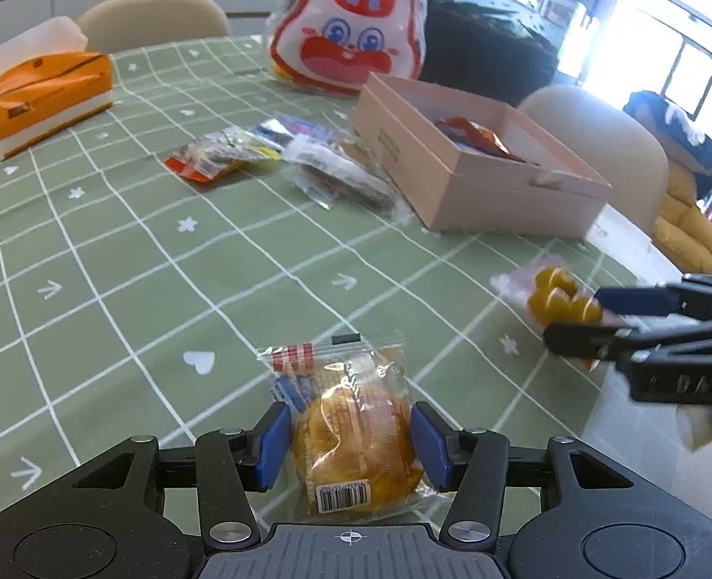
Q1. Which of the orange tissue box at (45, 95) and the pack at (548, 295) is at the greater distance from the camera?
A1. the orange tissue box

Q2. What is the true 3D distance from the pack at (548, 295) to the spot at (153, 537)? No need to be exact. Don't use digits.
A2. twenty-two centimetres

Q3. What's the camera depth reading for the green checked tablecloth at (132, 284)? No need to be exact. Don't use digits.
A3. twenty-one centimetres

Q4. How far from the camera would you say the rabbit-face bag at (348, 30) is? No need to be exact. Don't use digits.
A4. forty-five centimetres

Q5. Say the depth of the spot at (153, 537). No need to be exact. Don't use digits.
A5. five centimetres

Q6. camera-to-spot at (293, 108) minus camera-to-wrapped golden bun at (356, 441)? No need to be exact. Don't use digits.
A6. thirty-two centimetres

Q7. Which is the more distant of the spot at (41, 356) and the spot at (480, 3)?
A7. the spot at (480, 3)

